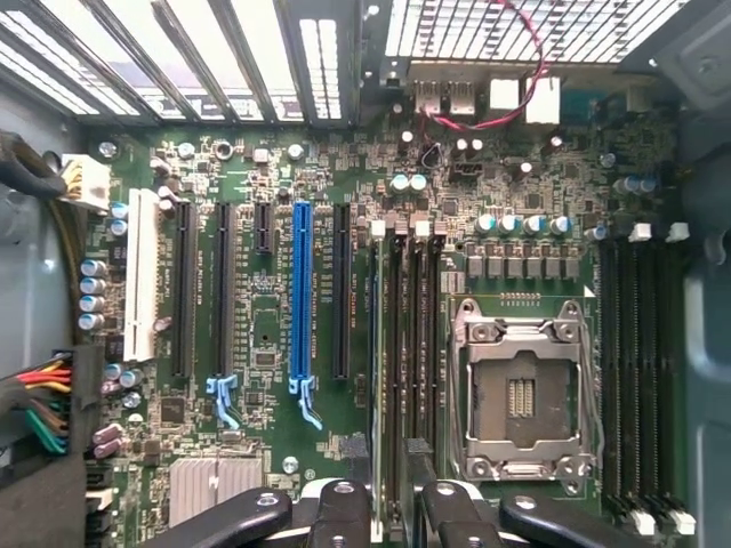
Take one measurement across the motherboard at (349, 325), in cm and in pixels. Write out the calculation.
Actual size ≈ 31.2 cm
Edges: (88, 332), (671, 317)
Apparent size = sqrt((671 - 88)^2 + (332 - 317)^2) = 583 px
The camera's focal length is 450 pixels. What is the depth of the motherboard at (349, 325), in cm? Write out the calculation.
Depth = focal length * actual size / apparent size = 450 * 31.2 / 583 = 24.1 cm
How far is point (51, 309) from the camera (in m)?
0.222
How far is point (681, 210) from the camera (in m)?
0.248
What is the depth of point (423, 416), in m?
0.235
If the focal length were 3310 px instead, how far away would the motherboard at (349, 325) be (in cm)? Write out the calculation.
Depth = focal length * actual size / apparent size = 3310 * 31.2 / 583 = 177.1 cm
